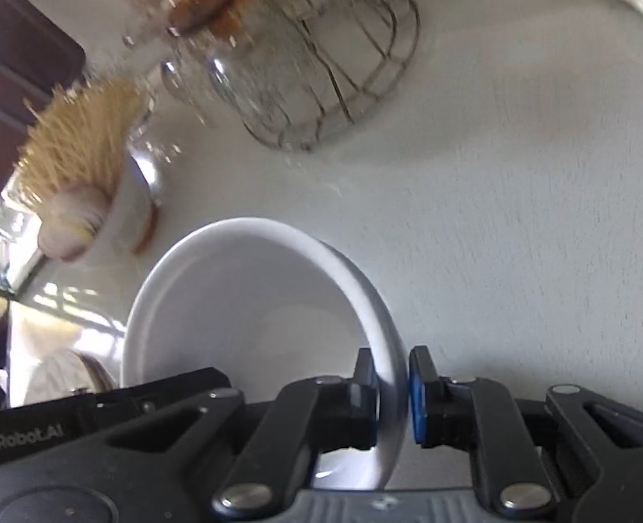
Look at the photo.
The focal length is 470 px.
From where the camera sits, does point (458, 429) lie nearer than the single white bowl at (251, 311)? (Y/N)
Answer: Y
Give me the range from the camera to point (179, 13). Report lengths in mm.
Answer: 244 millimeters
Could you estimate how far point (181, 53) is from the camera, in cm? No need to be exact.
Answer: 31 centimeters
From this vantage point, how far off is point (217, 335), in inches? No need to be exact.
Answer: 7 inches
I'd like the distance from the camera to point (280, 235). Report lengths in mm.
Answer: 137 millimeters
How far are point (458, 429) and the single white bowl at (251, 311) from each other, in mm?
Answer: 103 millimeters
